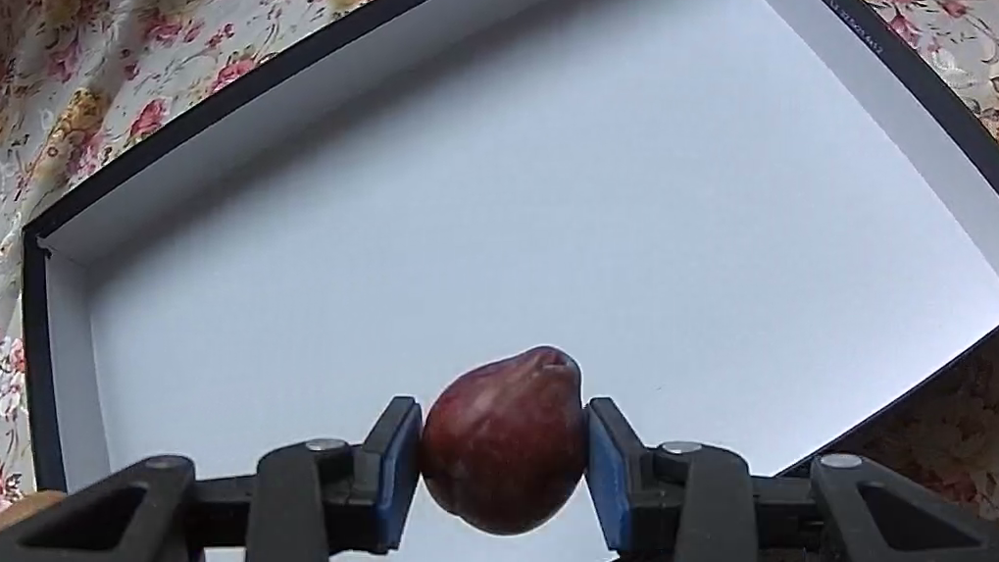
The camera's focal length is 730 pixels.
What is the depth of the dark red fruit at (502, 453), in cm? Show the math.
Actual size ~ 3.0 cm
Edge pixels: (495, 362), (509, 534)
Size in the image = sqrt((509 - 495)**2 + (534 - 362)**2) = 173 px
Distance = focal length * actual size / size in the image = 730 * 3.0 / 173 = 12.7 cm
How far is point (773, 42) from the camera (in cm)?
24.8
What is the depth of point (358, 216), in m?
0.260
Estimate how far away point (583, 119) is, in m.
0.254
